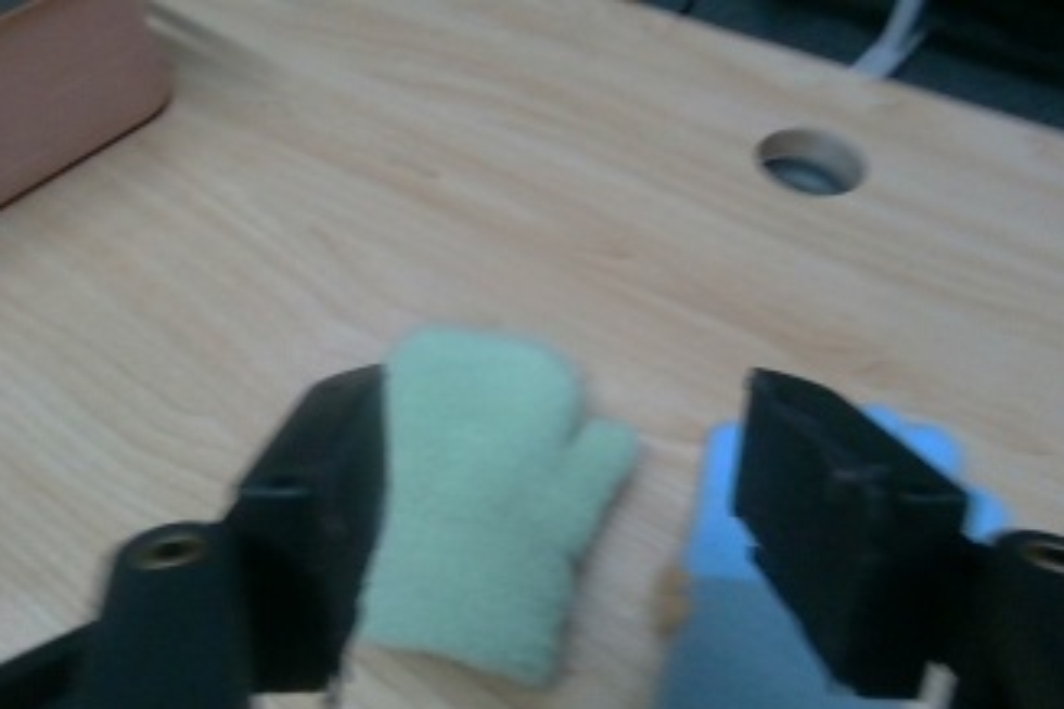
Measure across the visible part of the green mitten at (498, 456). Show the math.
Real size ≈ 10.1 cm
Edges: (445, 654), (529, 343)
Size in the image = sqrt((529 - 445)^2 + (654 - 343)^2) = 322 px
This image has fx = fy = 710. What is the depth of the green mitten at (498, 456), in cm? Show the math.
Depth = focal length * real size / size in the image = 710 * 10.1 / 322 = 22.3 cm
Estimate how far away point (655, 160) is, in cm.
33.2
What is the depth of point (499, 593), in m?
0.195
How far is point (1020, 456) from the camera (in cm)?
23.8
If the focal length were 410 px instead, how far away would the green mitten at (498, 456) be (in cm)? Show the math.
Depth = focal length * real size / size in the image = 410 * 10.1 / 322 = 12.9 cm
